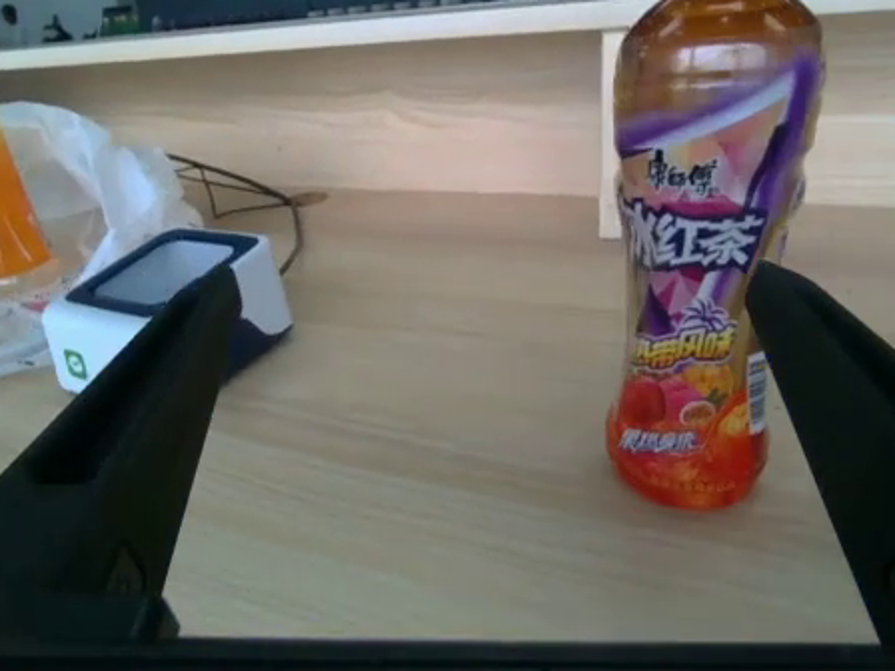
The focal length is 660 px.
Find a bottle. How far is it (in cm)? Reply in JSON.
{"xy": [718, 80], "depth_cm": 18.7}
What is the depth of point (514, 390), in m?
0.341
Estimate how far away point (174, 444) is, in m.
0.092
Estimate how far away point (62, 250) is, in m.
0.556
